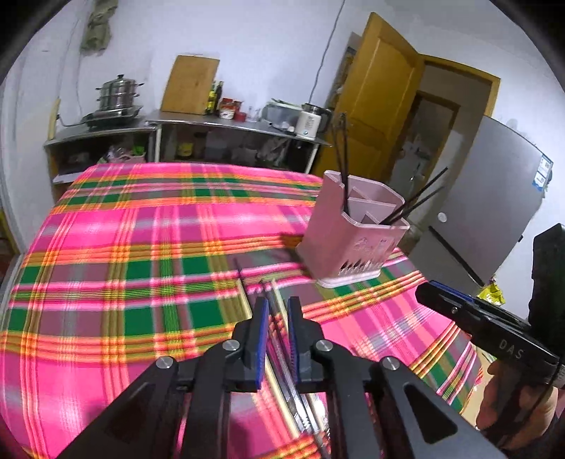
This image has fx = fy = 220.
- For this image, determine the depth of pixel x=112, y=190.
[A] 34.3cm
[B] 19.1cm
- A
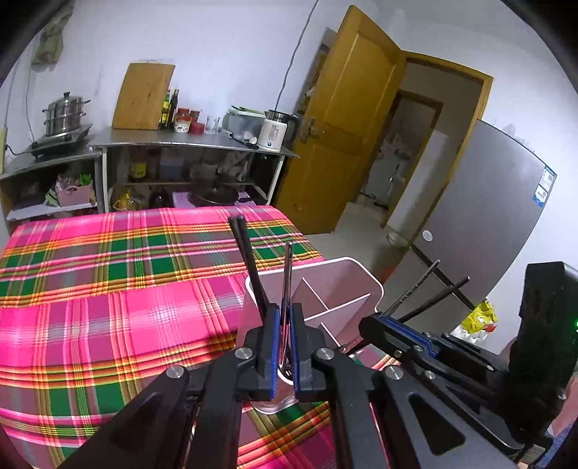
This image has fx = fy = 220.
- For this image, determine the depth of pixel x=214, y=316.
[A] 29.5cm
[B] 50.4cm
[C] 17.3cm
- A
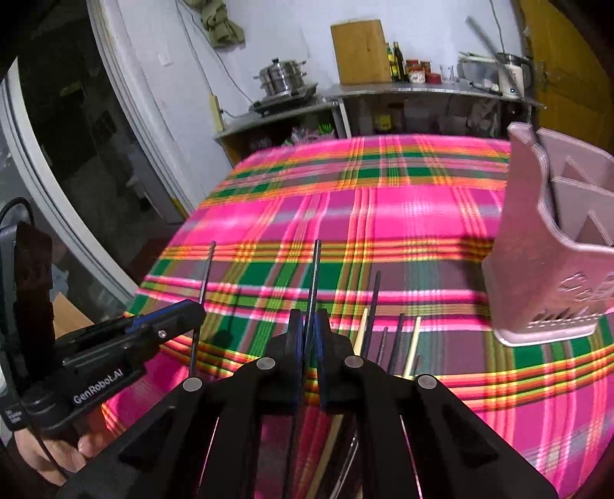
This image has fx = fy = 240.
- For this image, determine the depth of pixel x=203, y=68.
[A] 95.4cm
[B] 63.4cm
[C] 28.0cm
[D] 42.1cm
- A
